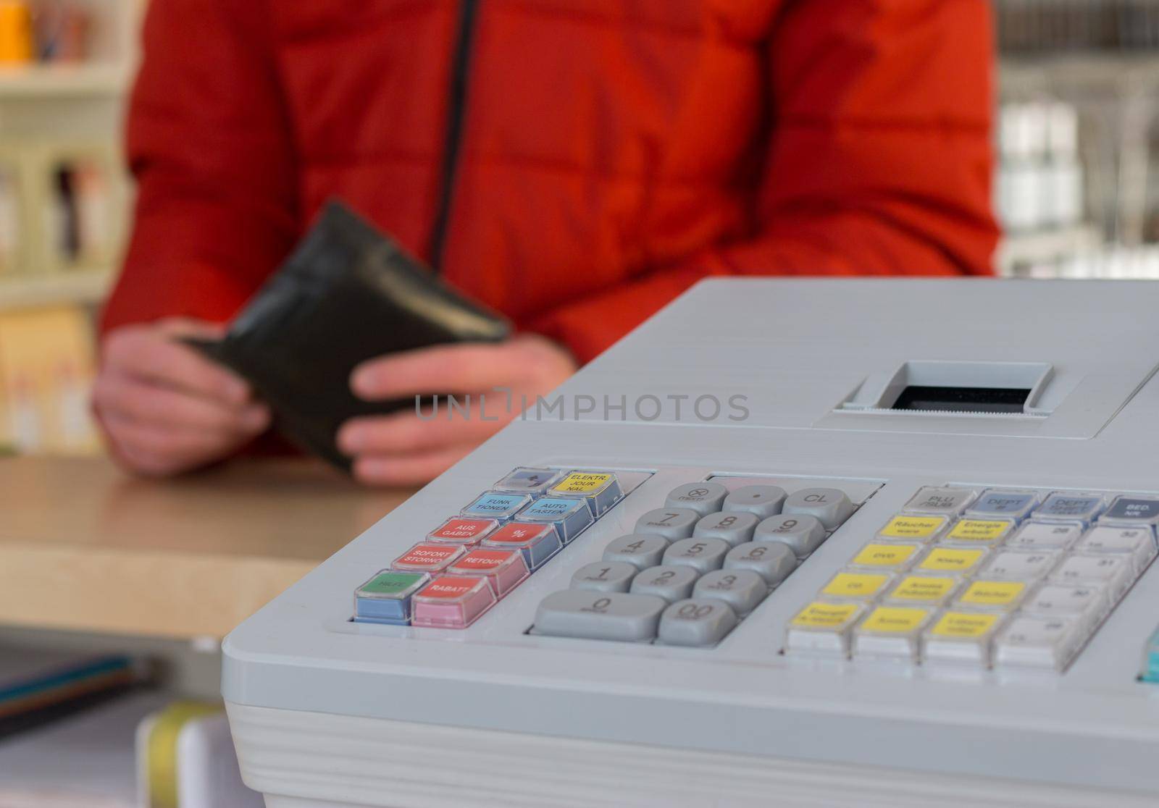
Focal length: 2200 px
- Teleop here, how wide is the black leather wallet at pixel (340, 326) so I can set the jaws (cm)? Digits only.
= 9.3
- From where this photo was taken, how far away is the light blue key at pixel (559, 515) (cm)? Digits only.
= 59.6
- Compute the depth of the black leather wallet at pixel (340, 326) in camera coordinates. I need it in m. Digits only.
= 0.962
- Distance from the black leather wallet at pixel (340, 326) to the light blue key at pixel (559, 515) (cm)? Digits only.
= 38.4
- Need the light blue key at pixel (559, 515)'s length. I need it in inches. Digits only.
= 0.8
